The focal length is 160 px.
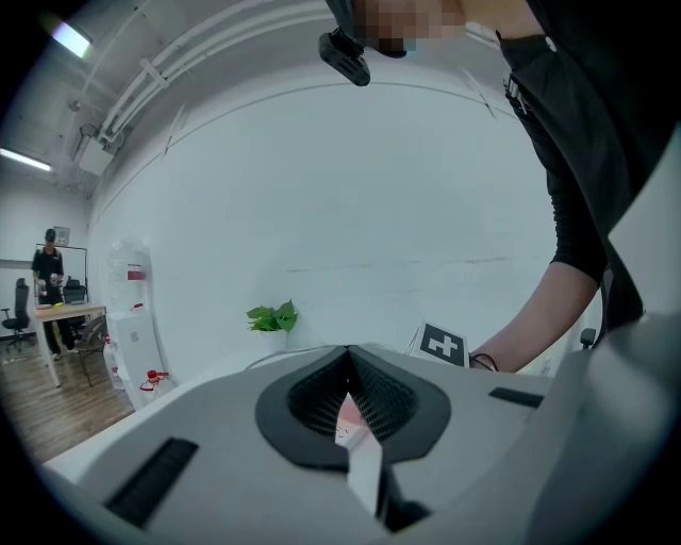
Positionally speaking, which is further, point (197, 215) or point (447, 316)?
point (197, 215)

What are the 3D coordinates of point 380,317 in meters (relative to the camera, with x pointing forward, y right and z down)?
(0.584, 0.143, 0.180)

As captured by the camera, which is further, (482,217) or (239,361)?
(239,361)

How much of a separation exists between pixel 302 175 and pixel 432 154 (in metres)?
0.576

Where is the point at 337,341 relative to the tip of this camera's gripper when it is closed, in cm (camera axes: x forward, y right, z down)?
(48.7, -2.6, 22.4)

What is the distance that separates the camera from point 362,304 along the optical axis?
593 mm

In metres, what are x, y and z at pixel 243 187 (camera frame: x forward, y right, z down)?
(0.649, -0.474, -0.395)

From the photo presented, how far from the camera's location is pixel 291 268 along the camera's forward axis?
2.036ft

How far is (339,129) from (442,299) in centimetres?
86.4

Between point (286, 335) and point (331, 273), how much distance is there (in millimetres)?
308

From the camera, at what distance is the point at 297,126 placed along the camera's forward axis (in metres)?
0.625

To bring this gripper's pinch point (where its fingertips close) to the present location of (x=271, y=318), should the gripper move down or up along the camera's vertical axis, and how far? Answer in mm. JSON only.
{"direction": "down", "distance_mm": 119}

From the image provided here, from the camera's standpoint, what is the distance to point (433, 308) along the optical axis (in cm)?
56.6

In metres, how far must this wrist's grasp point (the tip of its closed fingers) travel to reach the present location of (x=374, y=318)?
0.507

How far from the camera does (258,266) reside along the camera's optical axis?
634 mm

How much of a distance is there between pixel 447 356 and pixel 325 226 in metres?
0.566

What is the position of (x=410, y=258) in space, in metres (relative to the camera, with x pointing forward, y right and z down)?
(0.578, 0.255, -0.046)

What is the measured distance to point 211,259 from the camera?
2.157 feet

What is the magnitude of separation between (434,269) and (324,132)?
775 millimetres

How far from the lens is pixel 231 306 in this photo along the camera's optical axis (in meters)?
0.642

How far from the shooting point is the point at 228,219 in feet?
2.141

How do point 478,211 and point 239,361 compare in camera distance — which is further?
point 239,361

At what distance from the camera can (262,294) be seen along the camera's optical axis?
2.065ft

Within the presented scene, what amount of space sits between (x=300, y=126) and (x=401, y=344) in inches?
43.00

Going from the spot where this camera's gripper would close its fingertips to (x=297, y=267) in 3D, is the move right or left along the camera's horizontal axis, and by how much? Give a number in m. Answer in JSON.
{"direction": "left", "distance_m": 0.185}
